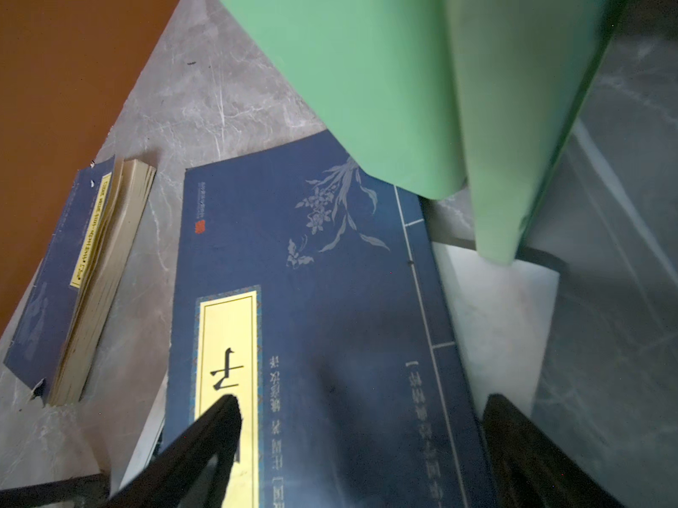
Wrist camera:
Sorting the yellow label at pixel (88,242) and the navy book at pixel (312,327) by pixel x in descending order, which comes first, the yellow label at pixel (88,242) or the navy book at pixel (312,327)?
the navy book
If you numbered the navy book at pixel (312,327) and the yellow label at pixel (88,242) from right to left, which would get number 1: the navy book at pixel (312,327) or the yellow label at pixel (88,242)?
the navy book
